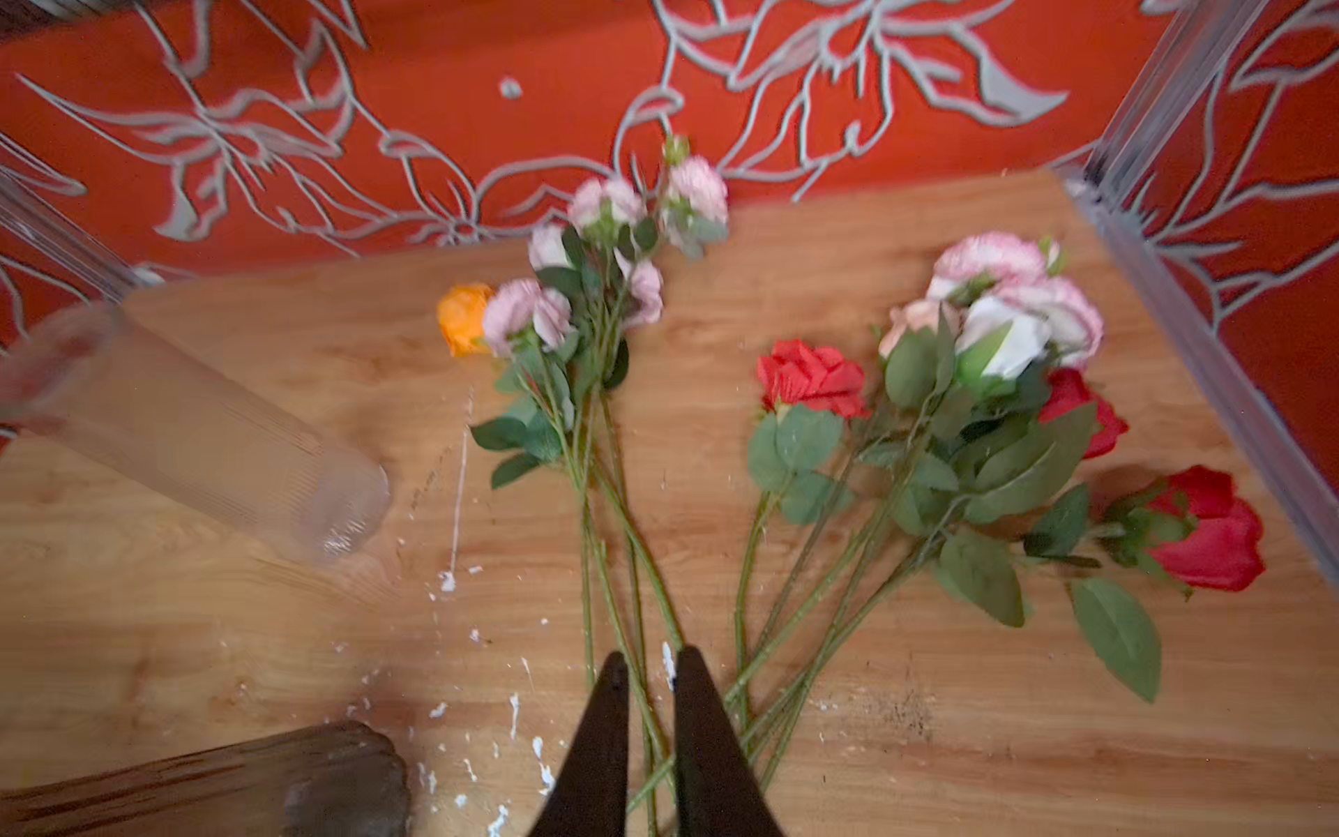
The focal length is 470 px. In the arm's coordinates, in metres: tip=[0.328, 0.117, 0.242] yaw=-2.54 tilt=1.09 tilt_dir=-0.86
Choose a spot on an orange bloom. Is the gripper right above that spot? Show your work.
Orange bloom: pixel (462, 306)
Going straight down, the gripper lands at: (725, 725)
Error right in the picture ≈ -0.203 m
Error up in the picture ≈ 0.300 m
Picture right, in the arm's axes = (cos(yaw), sin(yaw)) = (cos(-2.54), sin(-2.54)) = (-0.824, -0.566)
Picture up, in the arm's axes = (-sin(yaw), cos(yaw)) = (0.566, -0.824)
Move = error right * picture right + error up * picture up = -0.203 * (-0.824, -0.566) + 0.300 * (0.566, -0.824) = (0.337, -0.132) m
Goal = tip + move = (0.328, 0.117) + (0.337, -0.132) = (0.665, -0.015) m
Distance to move = sqrt(0.337^2 + (-0.132)^2) = 0.362 m
Lined up (within 0.02 m)? 0.362 >= 0.02, so no
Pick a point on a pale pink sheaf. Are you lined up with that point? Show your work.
Pale pink sheaf: pixel (997, 254)
Going straight down, the gripper lands at: (725, 725)
Error right in the picture ≈ 0.231 m
Error up in the picture ≈ 0.269 m
Picture right, in the arm's axes = (cos(yaw), sin(yaw)) = (cos(-2.54), sin(-2.54)) = (-0.824, -0.566)
Picture up, in the arm's axes = (-sin(yaw), cos(yaw)) = (0.566, -0.824)
Move = error right * picture right + error up * picture up = 0.231 * (-0.824, -0.566) + 0.269 * (0.566, -0.824) = (-0.038, -0.352) m
Goal = tip + move = (0.328, 0.117) + (-0.038, -0.352) = (0.290, -0.235) m
Distance to move = sqrt((-0.038)^2 + (-0.352)^2) = 0.354 m
Lined up (within 0.02 m)? 0.354 >= 0.02, so no
